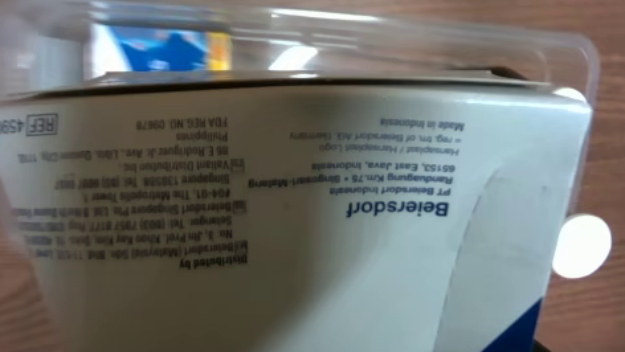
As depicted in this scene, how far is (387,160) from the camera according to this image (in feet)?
0.20

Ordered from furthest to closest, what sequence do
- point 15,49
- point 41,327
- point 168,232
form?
point 41,327 > point 15,49 > point 168,232

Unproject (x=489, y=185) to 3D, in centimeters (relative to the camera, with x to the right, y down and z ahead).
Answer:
(2.6, 0.1, 6.3)

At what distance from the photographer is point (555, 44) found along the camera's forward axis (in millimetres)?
338

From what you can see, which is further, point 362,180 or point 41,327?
point 41,327

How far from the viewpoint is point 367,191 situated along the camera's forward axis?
61 millimetres

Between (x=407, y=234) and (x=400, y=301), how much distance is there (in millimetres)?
11

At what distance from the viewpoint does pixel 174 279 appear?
0.06 m

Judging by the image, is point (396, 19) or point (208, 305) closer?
point (208, 305)

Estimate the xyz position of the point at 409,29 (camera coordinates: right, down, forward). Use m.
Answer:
(0.073, -0.110, 0.318)

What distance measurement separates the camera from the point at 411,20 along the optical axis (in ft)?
1.04

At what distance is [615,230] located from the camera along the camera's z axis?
388mm

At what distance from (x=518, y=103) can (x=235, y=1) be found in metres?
0.27

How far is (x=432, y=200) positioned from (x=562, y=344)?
0.44m

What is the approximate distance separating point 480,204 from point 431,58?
0.29 metres

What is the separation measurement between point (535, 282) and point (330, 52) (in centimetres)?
26.9

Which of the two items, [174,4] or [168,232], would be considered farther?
[174,4]

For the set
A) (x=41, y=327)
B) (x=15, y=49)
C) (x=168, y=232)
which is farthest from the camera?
(x=41, y=327)

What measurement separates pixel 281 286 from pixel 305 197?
14 millimetres

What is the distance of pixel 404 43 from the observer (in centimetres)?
31.9

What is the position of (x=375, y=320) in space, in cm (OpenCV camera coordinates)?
(1.0, 2.2, 6.6)

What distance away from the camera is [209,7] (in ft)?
0.96

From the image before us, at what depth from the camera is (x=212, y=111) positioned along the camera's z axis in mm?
56
